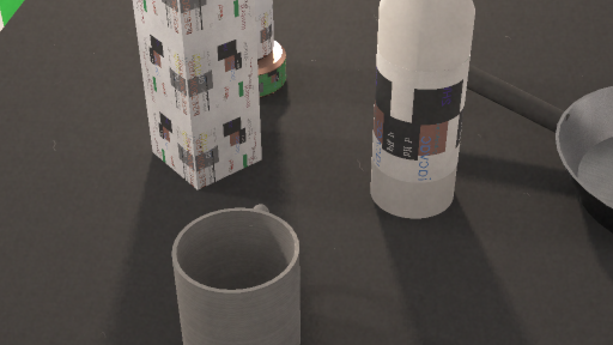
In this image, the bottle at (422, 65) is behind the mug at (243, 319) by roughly 94 mm.
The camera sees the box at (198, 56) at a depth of 768 mm.
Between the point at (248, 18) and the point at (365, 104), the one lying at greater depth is the point at (365, 104).
